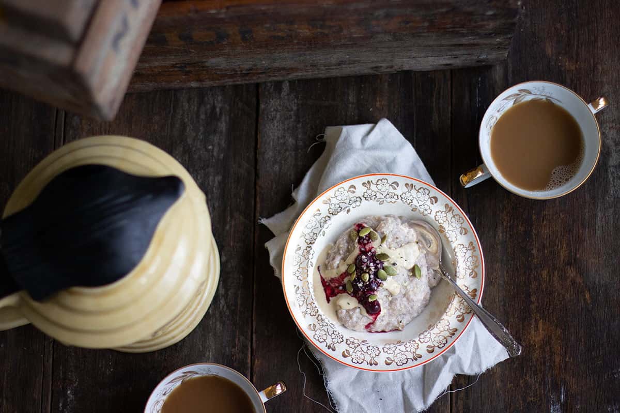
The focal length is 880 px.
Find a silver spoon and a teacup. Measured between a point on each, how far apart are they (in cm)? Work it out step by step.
Silver spoon: at (480, 311), depth ≈ 84.9 cm
Teacup: at (563, 101), depth ≈ 89.4 cm
Gap across the image ≈ 22.7 cm
Depth gap = 89.4 − 84.9 = 4.5 cm
Straight-line distance = √(gap across the image² + depth gap²) = √(22.7² + 4.5²) = 23.1 cm
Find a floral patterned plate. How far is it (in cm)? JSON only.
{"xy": [442, 296], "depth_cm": 87.3}
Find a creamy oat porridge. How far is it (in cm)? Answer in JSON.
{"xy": [381, 272], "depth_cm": 85.0}
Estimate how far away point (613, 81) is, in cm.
92.6
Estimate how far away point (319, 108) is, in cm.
93.6
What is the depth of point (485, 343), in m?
0.896
